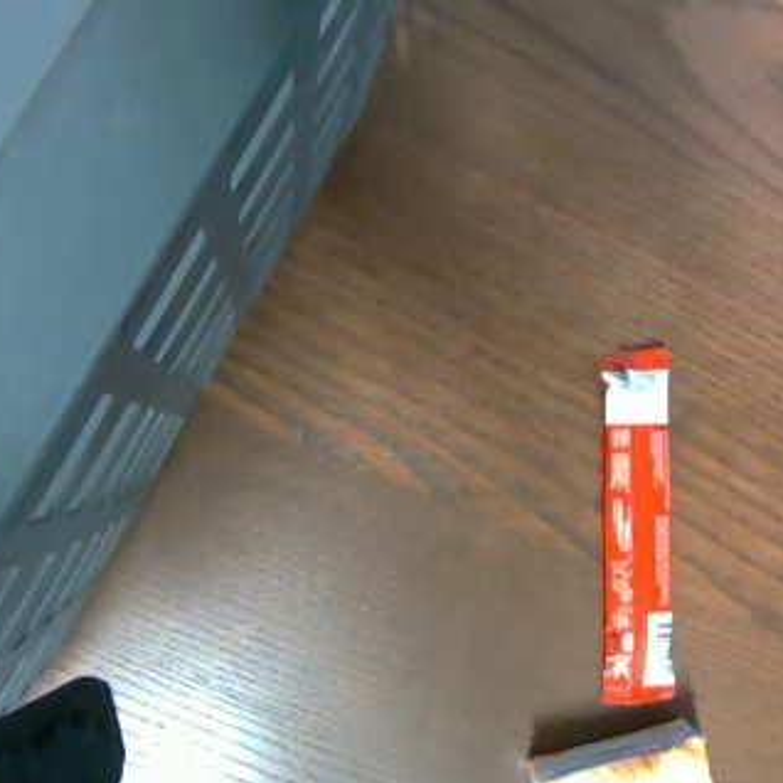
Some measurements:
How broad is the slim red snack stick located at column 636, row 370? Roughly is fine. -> 3 centimeters.
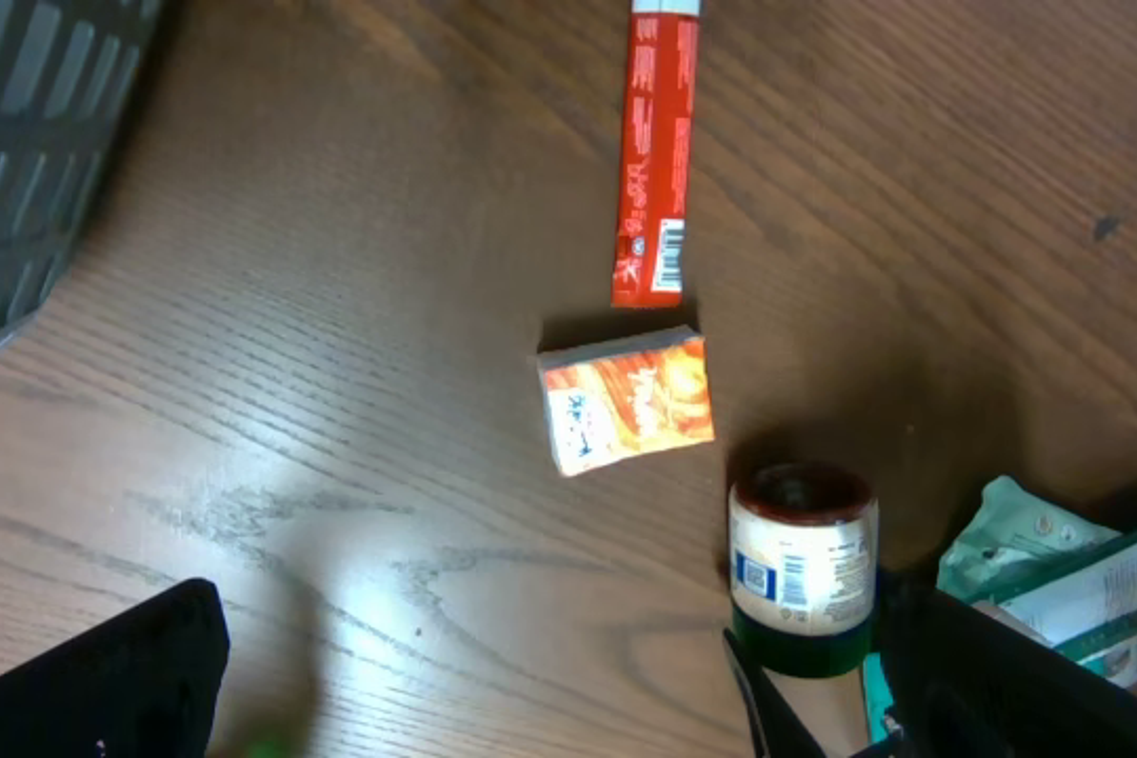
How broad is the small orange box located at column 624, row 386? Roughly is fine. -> 5 centimeters.
